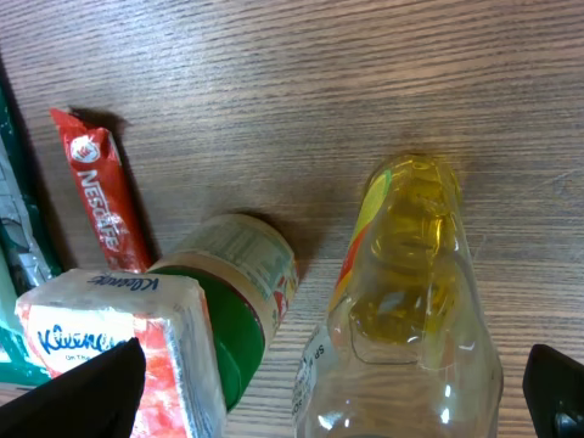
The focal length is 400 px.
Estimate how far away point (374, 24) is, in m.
0.167
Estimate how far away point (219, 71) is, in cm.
18.9
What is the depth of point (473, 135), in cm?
17.7
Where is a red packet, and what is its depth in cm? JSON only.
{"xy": [88, 141], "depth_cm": 20.7}
